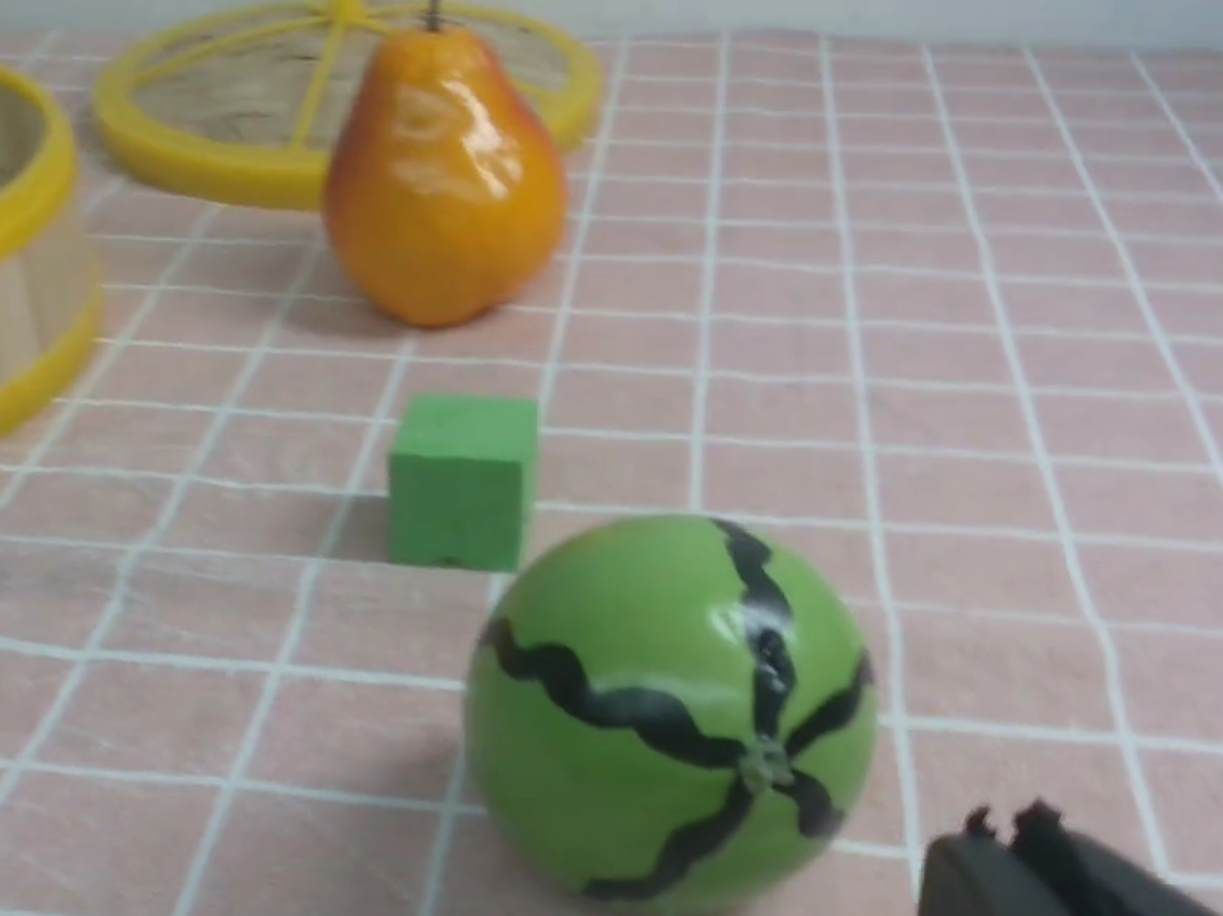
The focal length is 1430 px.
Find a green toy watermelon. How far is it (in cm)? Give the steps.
Position in the image: (669, 736)
Edges: (489, 624), (852, 805)
Size in the image = sqrt((852 - 489)^2 + (805 - 624)^2) = 406 px
Actual size ≈ 7.0 cm
Distance = focal length * actual size / size in the image = 1430 * 7.0 / 406 = 24.7 cm
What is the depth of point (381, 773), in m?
0.313
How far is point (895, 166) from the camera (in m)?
0.574
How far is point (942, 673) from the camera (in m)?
0.335
